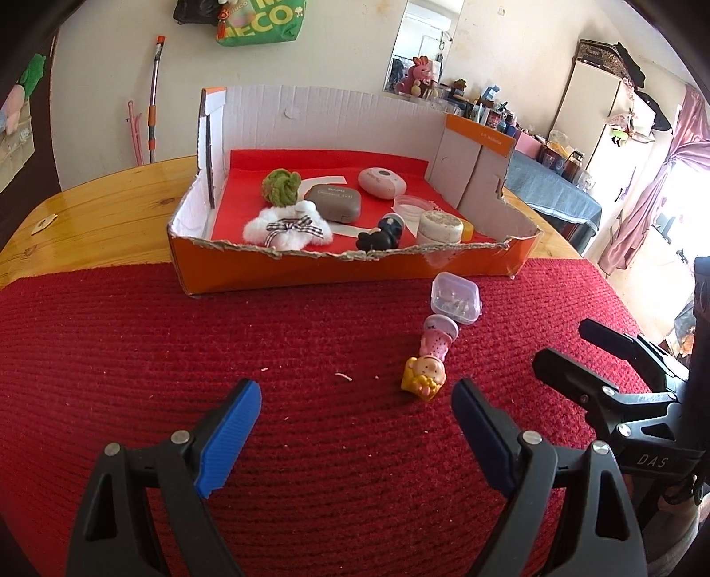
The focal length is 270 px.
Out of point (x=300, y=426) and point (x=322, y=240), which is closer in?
point (x=300, y=426)
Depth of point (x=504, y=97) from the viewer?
41.5 inches
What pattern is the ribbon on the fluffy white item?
The ribbon has a black and white checked pattern.
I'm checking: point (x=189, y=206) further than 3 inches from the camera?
yep
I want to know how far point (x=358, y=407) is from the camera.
4.9 inches
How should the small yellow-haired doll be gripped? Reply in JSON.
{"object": "small doll", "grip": "close the jaws gently around the middle of the body", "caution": "avoid catching the clear plastic container near its feet"}
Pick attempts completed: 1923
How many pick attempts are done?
1923 pick attempts have been completed.
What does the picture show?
A gripper is held over a red ribbed cloth with a small doll and a clear plastic container on it, in front of an open cardboard box of small items in a room.
